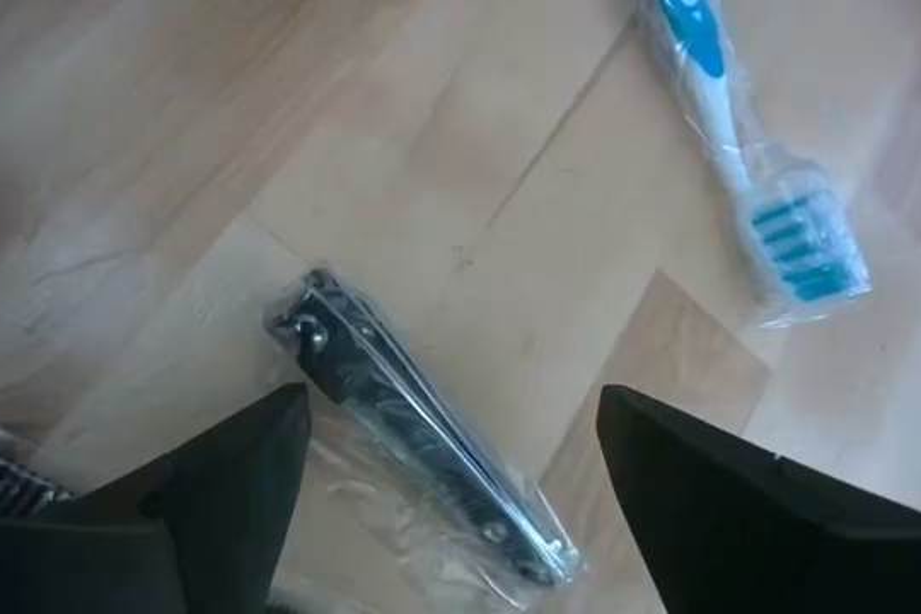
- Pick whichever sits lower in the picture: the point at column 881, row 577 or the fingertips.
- the point at column 881, row 577
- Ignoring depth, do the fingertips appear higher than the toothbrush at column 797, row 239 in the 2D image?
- no
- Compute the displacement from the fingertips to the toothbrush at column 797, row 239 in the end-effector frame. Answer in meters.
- 0.09 meters right, 0.02 meters up, 0.04 meters forward
